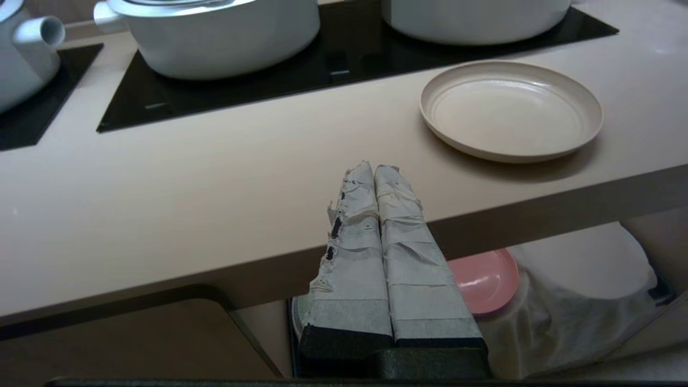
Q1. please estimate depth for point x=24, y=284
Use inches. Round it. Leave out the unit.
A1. 12

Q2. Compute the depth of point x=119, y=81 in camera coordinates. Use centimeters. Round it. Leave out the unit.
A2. 58

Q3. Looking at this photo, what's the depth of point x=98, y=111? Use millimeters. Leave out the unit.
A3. 519

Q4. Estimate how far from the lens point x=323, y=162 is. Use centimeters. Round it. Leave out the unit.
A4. 39

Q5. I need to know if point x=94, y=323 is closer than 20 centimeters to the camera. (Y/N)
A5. N

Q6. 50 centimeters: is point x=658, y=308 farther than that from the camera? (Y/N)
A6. Y

